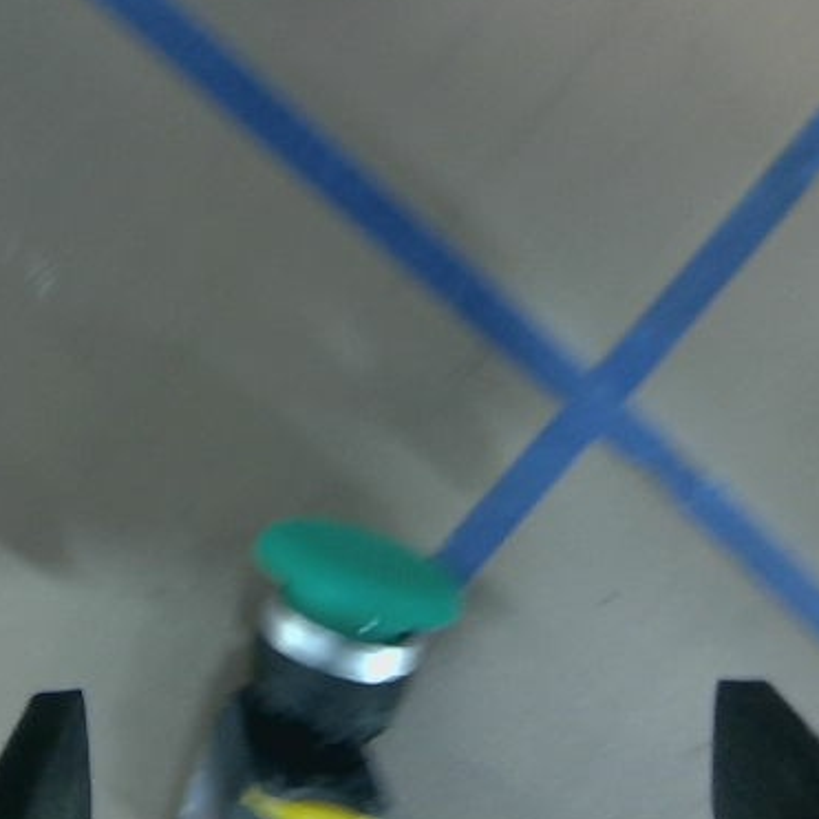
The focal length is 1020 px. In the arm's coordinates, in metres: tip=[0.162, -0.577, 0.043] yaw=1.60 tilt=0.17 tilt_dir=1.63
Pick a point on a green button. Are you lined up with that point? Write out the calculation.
Green button: at (347, 579)
Where the gripper would land: (365, 657)
Offset right in the image ≈ -0.003 m
Offset up in the image ≈ 0.014 m
Image right, in the arm's axes = (cos(yaw), sin(yaw)) = (cos(1.60), sin(1.60)) = (-0.029, 1.000)
Image up, in the arm's axes = (-sin(yaw), cos(yaw)) = (-1.000, -0.029)
Move = offset right × image right + offset up × image up = -0.003 × (-0.029, 1.000) + 0.014 × (-1.000, -0.029) = (-0.014, -0.003) m
New position = tip + move = (0.162, -0.577) + (-0.014, -0.003) = (0.148, -0.580) m
Distance to move = √((-0.014)² + (-0.003)²) = 0.014 m
Lined up (within 0.02 m)? 0.014 < 0.02, so yes
